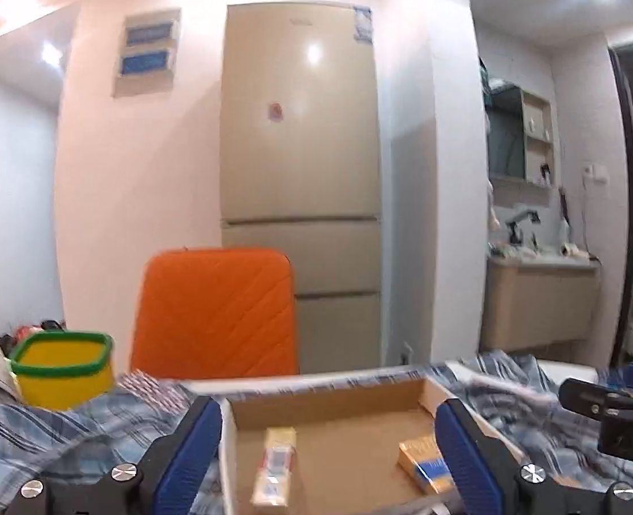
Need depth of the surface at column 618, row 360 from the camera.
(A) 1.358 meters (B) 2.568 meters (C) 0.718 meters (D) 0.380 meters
(A) 1.358 meters
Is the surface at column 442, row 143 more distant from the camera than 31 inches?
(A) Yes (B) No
(A) Yes
